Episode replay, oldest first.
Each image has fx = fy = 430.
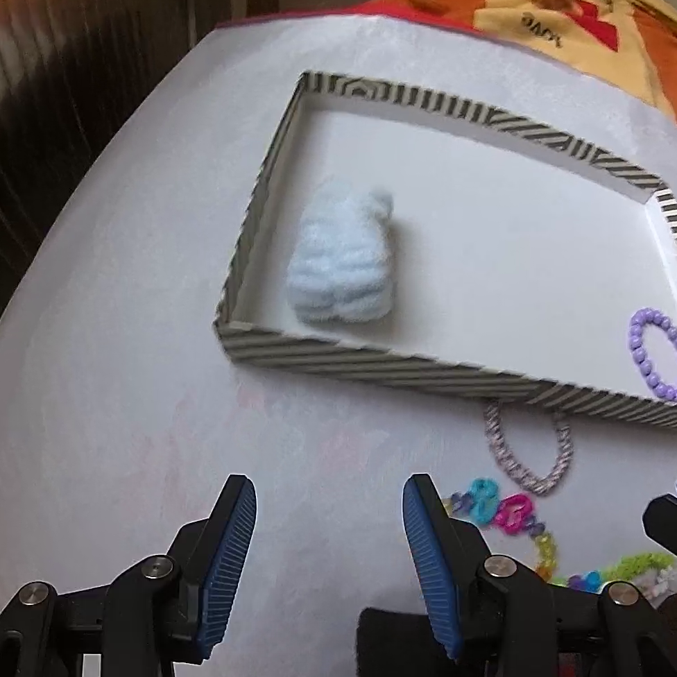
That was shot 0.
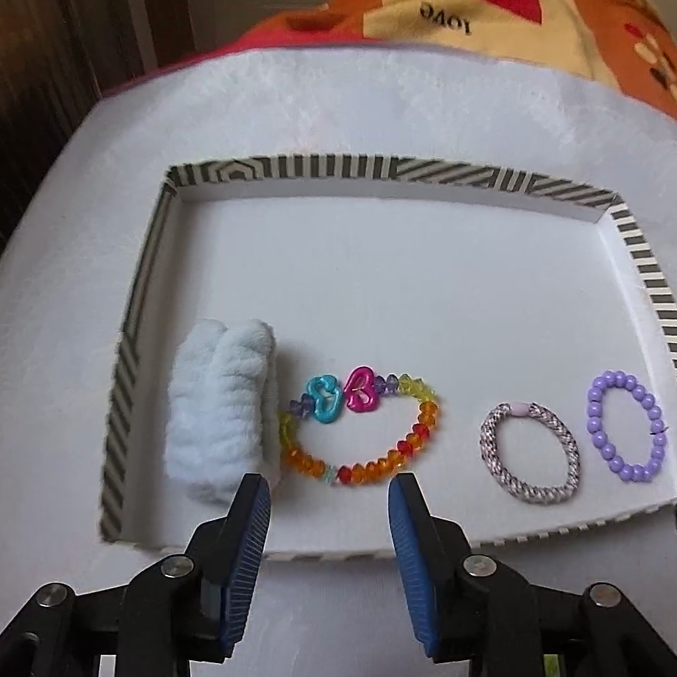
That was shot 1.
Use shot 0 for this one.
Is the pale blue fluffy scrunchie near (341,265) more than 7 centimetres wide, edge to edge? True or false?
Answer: False.
